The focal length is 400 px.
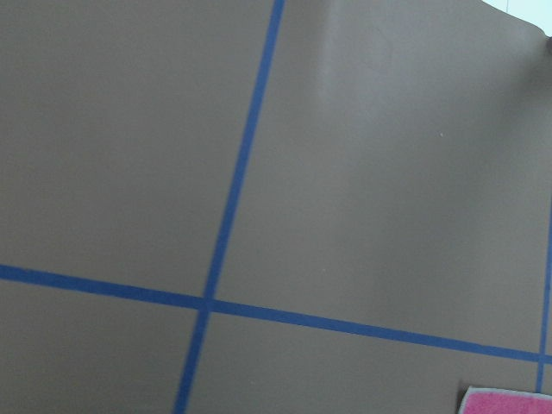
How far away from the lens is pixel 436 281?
39.5 centimetres

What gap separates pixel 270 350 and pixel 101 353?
0.13m

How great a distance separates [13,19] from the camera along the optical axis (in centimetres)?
27.1

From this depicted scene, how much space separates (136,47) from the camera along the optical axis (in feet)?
0.99

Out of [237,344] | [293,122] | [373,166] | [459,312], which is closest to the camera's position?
[237,344]

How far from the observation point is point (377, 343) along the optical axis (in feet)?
1.19

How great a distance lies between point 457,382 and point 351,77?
0.31m

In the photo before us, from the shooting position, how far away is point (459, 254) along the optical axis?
1.342 feet

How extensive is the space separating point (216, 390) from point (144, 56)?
0.849 feet

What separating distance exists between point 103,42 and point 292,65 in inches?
6.03

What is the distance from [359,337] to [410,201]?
0.14 m

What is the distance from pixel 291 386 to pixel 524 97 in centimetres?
41.6

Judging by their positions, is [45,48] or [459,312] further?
[459,312]

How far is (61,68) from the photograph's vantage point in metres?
0.28

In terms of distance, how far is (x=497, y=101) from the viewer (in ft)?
1.47

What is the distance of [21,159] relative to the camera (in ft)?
0.87

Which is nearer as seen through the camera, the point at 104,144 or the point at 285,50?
the point at 104,144

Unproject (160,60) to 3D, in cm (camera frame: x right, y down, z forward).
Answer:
(-8.8, -11.3, 30.7)

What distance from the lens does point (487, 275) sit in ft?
1.38

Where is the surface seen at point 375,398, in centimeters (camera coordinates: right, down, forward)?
(8.9, 16.9, 35.6)

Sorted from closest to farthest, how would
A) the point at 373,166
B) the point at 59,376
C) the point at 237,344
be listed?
the point at 59,376
the point at 237,344
the point at 373,166

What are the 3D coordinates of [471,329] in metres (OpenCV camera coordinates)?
(0.199, 0.123, 0.407)
